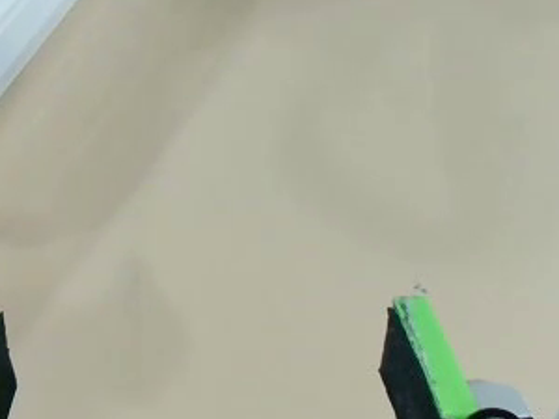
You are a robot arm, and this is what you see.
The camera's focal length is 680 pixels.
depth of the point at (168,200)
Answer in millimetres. About 390 millimetres from the camera.
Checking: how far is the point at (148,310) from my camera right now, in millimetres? 372 millimetres.
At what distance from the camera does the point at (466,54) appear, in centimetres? 43.3 centimetres from the camera.
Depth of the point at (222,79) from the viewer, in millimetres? 414 millimetres or so.
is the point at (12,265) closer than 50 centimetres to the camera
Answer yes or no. Yes.
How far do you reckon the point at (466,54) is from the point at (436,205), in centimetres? Close to 10.9 centimetres.
